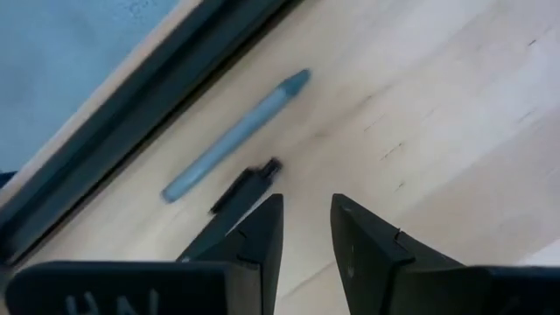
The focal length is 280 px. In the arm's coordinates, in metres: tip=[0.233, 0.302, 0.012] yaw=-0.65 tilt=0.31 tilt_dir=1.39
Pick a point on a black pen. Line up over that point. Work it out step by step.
Black pen: pixel (247, 183)
Going straight down, the gripper lands at: (311, 199)
Error right in the picture ~ -0.029 m
Error up in the picture ~ 0.007 m
Picture right, in the arm's axes = (cos(yaw), sin(yaw)) = (cos(-0.65), sin(-0.65)) = (0.796, -0.605)
Picture up, in the arm's axes = (-sin(yaw), cos(yaw)) = (0.605, 0.796)
Move = error right * picture right + error up * picture up = -0.029 * (0.796, -0.605) + 0.007 * (0.605, 0.796) = (-0.019, 0.023) m
New position = tip + move = (0.233, 0.302) + (-0.019, 0.023) = (0.214, 0.325) m
Length of the move = sqrt((-0.019)**2 + 0.023**2) = 0.030 m
Already lined up (within 0.02 m)? 0.030 >= 0.02, so no
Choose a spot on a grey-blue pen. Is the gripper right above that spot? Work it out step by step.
Grey-blue pen: pixel (236, 136)
Going straight down, the gripper lands at: (311, 199)
Error right in the picture ~ -0.033 m
Error up in the picture ~ 0.028 m
Picture right, in the arm's axes = (cos(yaw), sin(yaw)) = (cos(-0.65), sin(-0.65)) = (0.796, -0.605)
Picture up, in the arm's axes = (-sin(yaw), cos(yaw)) = (0.605, 0.796)
Move = error right * picture right + error up * picture up = -0.033 * (0.796, -0.605) + 0.028 * (0.605, 0.796) = (-0.009, 0.042) m
New position = tip + move = (0.233, 0.302) + (-0.009, 0.042) = (0.224, 0.344) m
Length of the move = sqrt((-0.009)**2 + 0.042**2) = 0.043 m
Lined up (within 0.02 m)? 0.043 >= 0.02, so no
